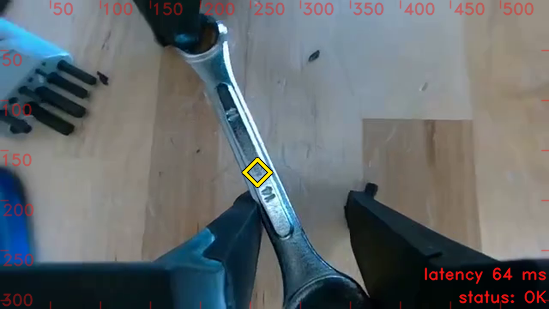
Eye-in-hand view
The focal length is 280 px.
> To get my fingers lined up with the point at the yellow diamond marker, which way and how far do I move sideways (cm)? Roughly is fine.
2 centimeters left or so.
